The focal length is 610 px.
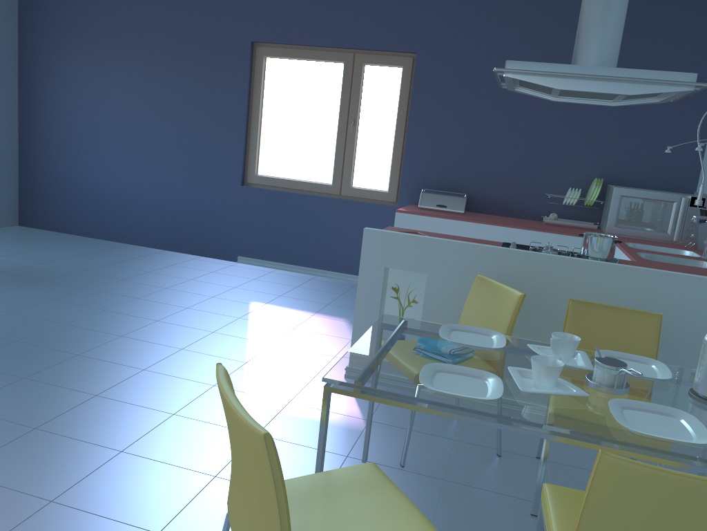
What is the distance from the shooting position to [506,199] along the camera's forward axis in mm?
4975

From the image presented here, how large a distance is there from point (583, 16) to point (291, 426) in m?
2.31

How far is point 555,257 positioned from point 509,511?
119 cm

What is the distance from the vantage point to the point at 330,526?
4.48ft

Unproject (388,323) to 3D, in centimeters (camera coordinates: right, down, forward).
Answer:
(13, 21, 221)

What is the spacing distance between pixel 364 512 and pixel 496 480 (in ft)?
3.62

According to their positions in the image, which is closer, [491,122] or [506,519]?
[506,519]

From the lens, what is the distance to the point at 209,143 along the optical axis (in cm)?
561

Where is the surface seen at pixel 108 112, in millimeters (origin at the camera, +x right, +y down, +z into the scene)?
(-2338, -1461, 5848)

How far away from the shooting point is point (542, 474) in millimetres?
2131

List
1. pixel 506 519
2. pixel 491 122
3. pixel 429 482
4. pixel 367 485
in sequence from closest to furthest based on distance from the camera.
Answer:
pixel 367 485
pixel 506 519
pixel 429 482
pixel 491 122

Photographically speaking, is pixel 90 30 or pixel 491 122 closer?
pixel 491 122

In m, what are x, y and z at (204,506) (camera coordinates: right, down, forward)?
(-0.49, 0.79, 2.01)

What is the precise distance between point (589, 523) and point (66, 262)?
479 cm

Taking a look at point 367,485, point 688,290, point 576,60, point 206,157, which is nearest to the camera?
point 367,485

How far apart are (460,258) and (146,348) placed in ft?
5.77

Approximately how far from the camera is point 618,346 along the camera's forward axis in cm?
237

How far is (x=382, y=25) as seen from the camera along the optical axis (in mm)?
5020

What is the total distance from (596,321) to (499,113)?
9.44ft

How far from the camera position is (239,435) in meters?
1.18

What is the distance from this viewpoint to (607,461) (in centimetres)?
114

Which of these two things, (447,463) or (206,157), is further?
(206,157)

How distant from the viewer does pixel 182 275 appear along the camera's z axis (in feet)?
16.5
